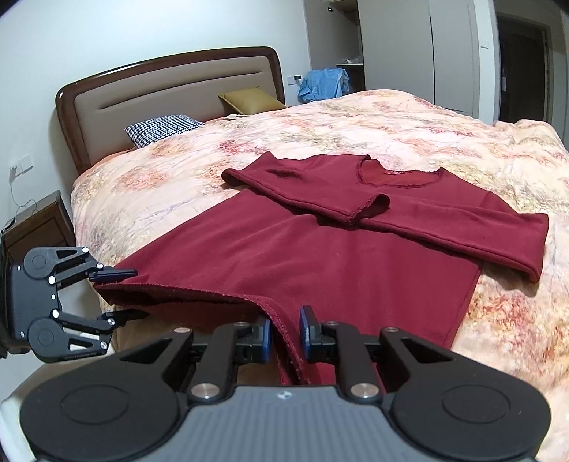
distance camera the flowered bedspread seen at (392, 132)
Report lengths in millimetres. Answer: roughly 854 mm
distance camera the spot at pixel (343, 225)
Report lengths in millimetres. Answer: roughly 354 mm
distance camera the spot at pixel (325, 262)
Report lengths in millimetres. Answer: roughly 287 mm
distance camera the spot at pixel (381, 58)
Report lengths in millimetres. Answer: roughly 2484 mm
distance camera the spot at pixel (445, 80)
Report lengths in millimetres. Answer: roughly 2127 mm
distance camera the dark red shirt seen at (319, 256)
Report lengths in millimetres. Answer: roughly 298 mm
